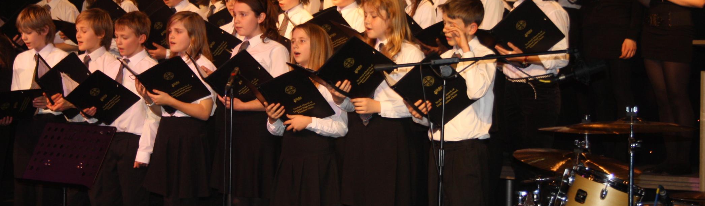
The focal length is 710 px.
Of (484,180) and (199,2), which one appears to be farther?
(199,2)

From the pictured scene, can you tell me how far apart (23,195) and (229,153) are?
167 centimetres

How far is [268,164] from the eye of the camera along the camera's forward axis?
3.95 meters

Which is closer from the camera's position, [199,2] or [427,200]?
[427,200]

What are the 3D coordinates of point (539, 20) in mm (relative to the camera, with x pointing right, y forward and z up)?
(940, 3614, 413)

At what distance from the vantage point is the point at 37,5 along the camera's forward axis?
4.56m

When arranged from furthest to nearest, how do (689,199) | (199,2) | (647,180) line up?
(199,2), (647,180), (689,199)

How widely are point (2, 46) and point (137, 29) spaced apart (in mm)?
1193

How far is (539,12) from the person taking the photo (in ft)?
11.8

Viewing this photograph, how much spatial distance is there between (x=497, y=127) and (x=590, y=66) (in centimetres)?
96

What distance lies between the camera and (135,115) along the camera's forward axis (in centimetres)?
407

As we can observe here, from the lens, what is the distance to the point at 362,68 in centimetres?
335

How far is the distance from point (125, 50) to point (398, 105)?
1.69m

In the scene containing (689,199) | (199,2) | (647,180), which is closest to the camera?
(689,199)

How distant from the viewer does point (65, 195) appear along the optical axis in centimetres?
377

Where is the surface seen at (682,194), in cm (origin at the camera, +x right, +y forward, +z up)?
(160, 350, -44)

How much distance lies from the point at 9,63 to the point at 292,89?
7.62 feet

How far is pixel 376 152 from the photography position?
142 inches

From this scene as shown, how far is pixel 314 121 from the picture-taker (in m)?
3.63

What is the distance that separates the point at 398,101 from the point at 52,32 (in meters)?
2.43

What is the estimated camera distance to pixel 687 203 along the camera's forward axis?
3.36m

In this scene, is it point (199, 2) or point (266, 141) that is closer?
point (266, 141)

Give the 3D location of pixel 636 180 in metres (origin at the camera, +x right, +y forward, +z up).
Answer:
(1.60, 4.06, -0.43)
